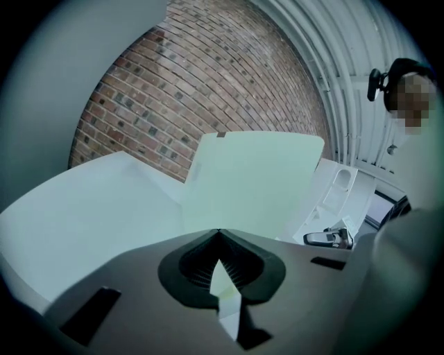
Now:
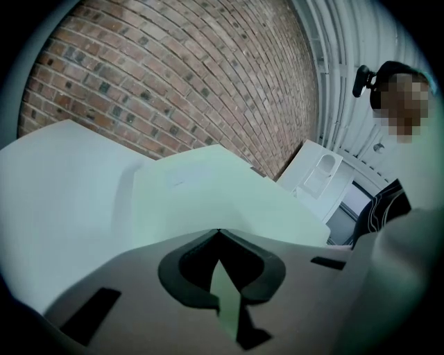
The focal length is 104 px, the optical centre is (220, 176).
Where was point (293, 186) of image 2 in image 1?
[313, 205]
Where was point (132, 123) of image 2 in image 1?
[175, 159]
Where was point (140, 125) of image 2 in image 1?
[181, 161]
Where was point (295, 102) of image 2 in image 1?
[303, 127]
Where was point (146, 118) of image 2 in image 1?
[185, 155]
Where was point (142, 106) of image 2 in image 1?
[182, 147]
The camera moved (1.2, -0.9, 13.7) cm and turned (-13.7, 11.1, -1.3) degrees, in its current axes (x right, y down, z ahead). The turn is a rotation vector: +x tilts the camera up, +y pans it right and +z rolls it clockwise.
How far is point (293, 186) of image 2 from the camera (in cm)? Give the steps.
Same point in image 1: (313, 205)
Lens distortion: too large to triangulate
Depth by eye ≈ 114.5 cm
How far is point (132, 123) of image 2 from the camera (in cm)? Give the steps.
Same point in image 1: (175, 159)
Lens distortion: too large to triangulate
Depth by eye ≈ 33.1 cm
